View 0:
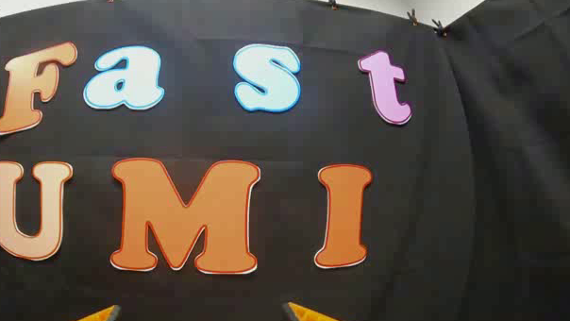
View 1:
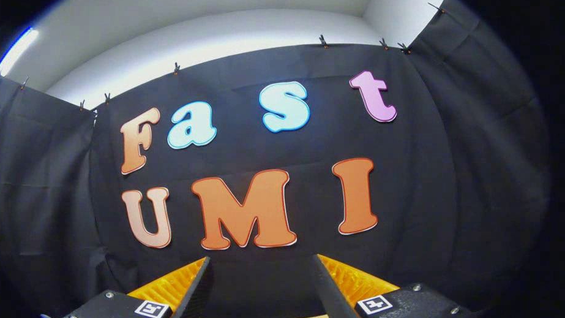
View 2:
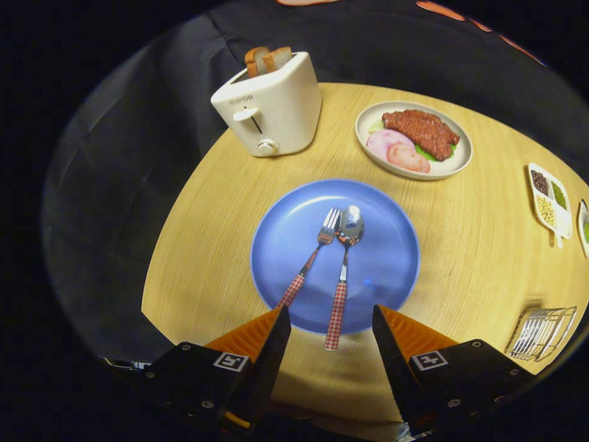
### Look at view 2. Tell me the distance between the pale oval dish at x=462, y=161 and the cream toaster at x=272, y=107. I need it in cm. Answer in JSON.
{"estimate_cm": 30.5}

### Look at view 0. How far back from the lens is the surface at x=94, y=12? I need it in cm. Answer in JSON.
{"estimate_cm": 75.8}

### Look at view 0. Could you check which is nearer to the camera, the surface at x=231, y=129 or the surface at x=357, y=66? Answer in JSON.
{"estimate": "surface at x=231, y=129"}

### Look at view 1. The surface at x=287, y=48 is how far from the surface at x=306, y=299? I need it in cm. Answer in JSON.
{"estimate_cm": 124.9}

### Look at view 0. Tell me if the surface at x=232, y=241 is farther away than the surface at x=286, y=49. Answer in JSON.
{"estimate": false}

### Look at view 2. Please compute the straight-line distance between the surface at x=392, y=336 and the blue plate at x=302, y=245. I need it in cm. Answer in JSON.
{"estimate_cm": 18.7}

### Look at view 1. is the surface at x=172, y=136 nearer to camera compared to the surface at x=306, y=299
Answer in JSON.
{"estimate": false}

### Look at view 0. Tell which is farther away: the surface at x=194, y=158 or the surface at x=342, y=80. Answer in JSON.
{"estimate": "surface at x=342, y=80"}

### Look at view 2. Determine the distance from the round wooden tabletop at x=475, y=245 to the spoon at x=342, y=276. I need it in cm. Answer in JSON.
{"estimate_cm": 19.4}

